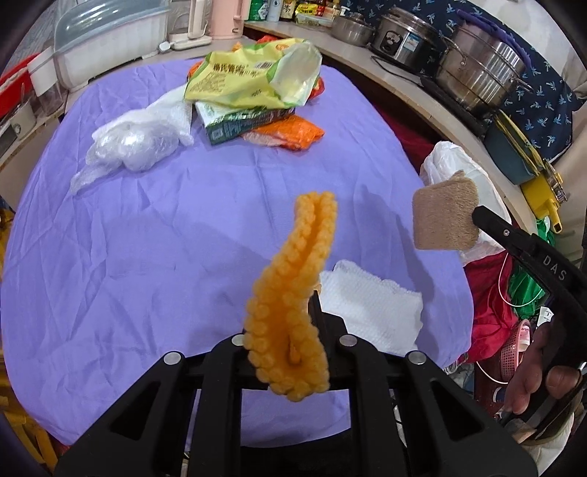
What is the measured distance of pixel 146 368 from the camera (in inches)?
5.18

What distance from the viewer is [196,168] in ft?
0.75

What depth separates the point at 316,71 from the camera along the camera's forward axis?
0.740 feet

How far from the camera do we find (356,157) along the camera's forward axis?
12.10 inches

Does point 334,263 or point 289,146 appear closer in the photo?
point 334,263

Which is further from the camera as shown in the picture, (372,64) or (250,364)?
(372,64)

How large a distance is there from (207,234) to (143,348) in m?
0.12

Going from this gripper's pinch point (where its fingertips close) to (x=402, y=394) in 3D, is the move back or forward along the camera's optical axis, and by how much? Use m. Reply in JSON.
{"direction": "back", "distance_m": 0.075}

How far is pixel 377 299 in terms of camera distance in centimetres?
20.7

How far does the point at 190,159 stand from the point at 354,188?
0.668ft

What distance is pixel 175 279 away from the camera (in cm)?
17.3

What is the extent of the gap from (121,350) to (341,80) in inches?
25.23

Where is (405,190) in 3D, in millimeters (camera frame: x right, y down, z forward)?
(168, -71, 306)

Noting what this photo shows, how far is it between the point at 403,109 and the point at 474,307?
2.398 ft

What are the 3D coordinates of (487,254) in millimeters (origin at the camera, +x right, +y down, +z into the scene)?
(376, 32, 318)

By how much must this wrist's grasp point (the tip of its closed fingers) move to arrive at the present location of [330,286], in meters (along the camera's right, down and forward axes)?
(0.033, 0.009, 0.072)

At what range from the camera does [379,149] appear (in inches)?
13.32

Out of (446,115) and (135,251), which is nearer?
(135,251)

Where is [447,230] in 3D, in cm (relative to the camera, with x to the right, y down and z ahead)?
(14.5, -0.7, 17.7)

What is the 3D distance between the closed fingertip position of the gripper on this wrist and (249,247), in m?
0.09

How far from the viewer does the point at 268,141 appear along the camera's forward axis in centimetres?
26.6

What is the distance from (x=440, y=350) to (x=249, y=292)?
23.0cm

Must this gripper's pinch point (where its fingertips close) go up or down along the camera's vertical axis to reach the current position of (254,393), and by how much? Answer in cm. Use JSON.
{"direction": "down", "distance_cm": 8.9}

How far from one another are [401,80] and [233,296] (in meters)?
0.75

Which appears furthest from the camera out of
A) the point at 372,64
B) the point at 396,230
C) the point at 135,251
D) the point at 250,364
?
the point at 372,64

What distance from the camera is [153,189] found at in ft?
0.67

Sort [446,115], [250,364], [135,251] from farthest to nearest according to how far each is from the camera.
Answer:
1. [446,115]
2. [135,251]
3. [250,364]
